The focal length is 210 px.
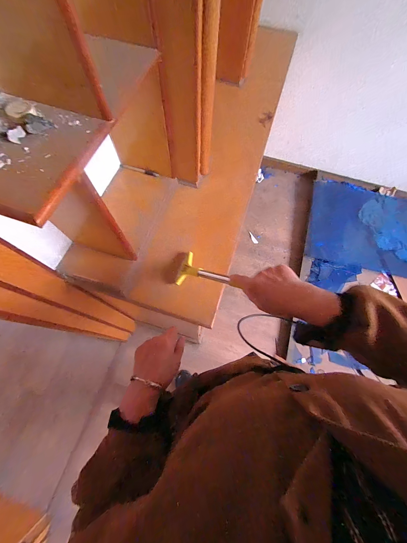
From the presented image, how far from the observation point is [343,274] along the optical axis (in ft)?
4.057

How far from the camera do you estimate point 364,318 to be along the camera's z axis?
0.284 meters

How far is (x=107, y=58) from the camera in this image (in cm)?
52.8

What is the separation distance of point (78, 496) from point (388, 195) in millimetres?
1795

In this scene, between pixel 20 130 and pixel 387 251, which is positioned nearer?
pixel 20 130

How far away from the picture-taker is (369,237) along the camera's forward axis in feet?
4.097

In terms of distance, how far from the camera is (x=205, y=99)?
1.618 feet

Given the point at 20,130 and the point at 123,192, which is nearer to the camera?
the point at 20,130

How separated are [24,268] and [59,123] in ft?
0.984

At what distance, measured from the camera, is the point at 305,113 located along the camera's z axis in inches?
48.92

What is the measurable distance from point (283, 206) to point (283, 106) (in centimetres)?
58.8

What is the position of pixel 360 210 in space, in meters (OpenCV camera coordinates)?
(0.942, -0.368, 1.287)

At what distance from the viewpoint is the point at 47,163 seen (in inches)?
11.30

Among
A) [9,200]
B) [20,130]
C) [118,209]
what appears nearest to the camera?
[9,200]

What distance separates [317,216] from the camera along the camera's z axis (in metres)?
1.371

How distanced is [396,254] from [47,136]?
1.615 m

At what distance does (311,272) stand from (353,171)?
2.281 ft

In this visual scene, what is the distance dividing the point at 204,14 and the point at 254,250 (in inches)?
44.49

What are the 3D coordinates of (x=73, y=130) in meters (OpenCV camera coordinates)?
(-0.188, -0.203, 0.309)

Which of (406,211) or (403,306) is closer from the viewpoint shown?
(403,306)

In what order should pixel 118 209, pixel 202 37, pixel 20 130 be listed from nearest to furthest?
pixel 20 130 → pixel 202 37 → pixel 118 209

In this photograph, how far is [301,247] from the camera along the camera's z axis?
1.327 meters

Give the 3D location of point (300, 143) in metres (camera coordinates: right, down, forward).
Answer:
(0.620, -0.817, 1.364)
